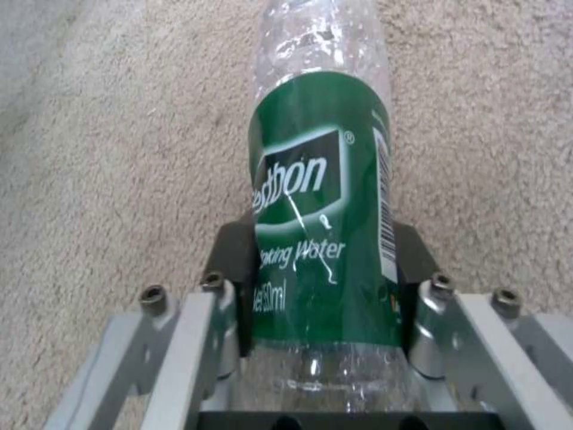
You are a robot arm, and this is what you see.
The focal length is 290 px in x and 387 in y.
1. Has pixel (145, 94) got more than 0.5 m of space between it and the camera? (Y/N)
N.
